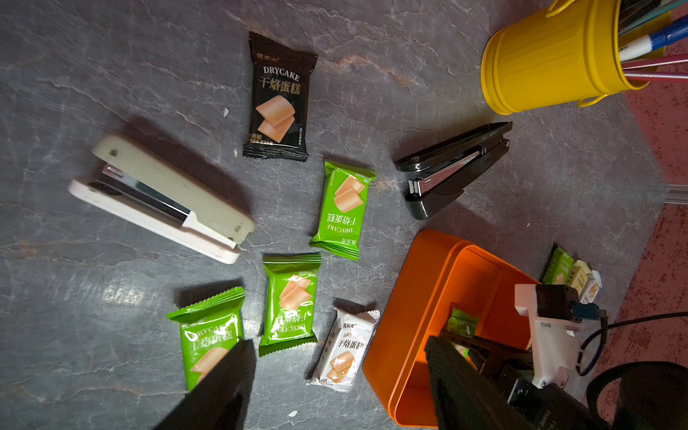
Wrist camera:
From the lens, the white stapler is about 0.156 m away.
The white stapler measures 0.041 m across.
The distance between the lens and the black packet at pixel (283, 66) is 0.187 m.
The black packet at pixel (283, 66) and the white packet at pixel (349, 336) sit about 0.240 m from each other.
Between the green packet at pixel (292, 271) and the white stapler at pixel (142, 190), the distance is 0.121 m.
